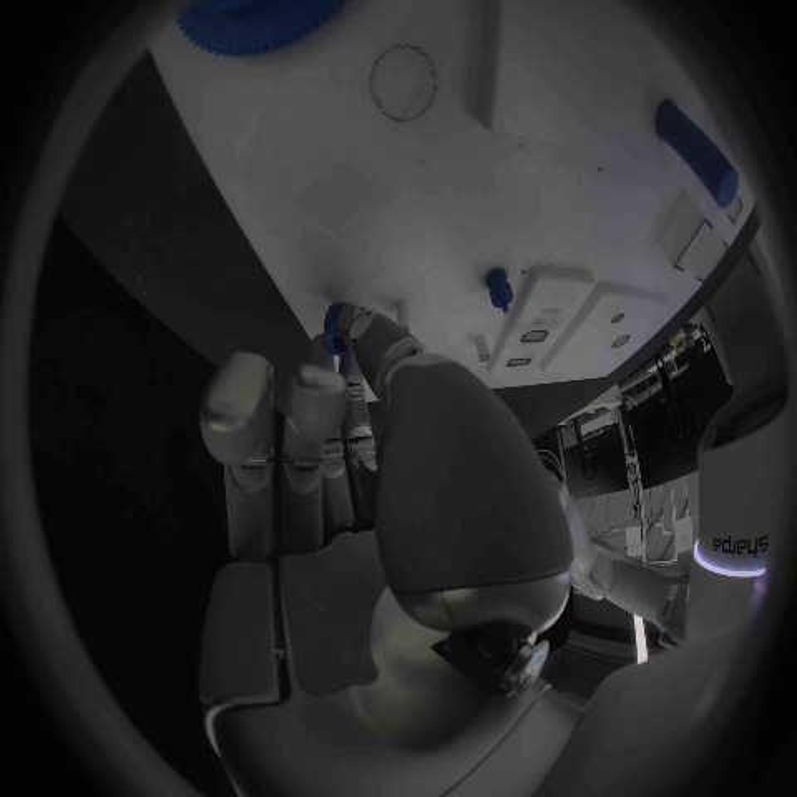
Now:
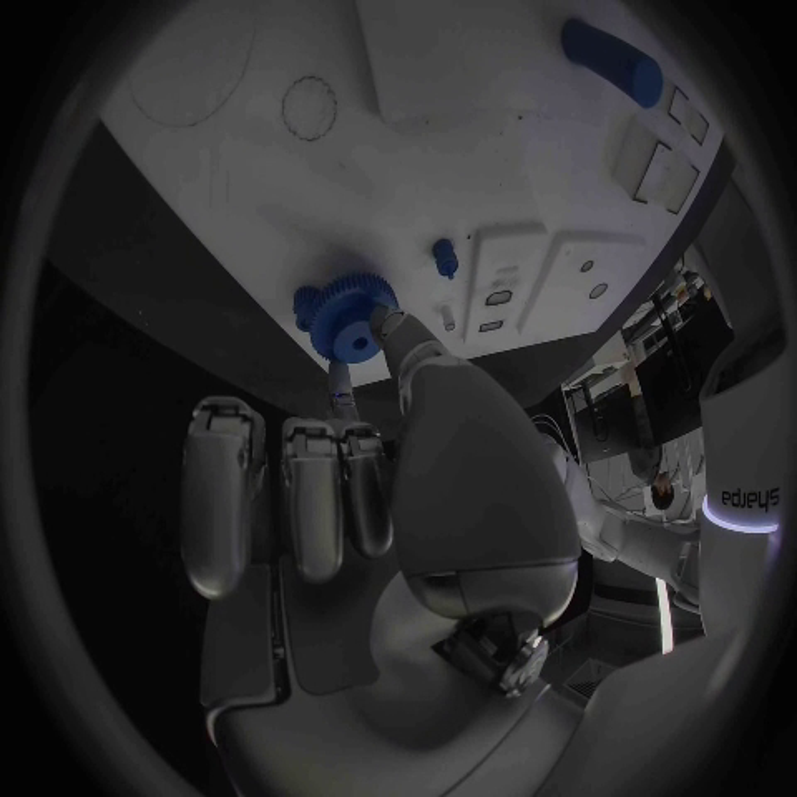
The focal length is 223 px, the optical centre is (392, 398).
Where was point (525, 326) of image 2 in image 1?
[549, 365]
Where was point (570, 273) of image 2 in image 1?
[602, 322]
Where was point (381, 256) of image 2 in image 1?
[433, 272]
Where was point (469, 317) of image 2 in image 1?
[501, 351]
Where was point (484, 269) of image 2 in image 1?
[529, 307]
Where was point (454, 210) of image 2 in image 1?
[518, 242]
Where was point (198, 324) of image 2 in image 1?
[207, 306]
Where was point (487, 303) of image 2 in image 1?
[523, 339]
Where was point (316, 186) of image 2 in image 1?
[385, 176]
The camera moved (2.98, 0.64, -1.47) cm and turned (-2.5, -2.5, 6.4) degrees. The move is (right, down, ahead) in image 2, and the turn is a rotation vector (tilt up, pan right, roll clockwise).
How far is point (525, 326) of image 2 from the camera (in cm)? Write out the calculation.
In image 1: (549, 365)
Lens distortion: too large to triangulate
Depth ≈ 21.0 cm
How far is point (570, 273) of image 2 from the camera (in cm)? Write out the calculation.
In image 1: (602, 322)
Lens distortion: too large to triangulate
Depth ≈ 14.4 cm
